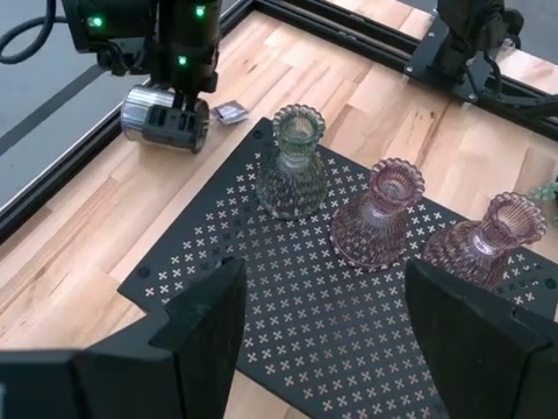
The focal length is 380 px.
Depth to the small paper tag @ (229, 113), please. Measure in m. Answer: I'd say 0.571m.
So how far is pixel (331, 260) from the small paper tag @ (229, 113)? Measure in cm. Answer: Close to 33.5cm.
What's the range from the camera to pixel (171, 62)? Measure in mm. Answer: 377mm, roughly.
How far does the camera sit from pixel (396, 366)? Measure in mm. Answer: 280mm, roughly.
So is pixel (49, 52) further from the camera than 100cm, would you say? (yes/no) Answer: yes
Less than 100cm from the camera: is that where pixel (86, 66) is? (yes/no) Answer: no
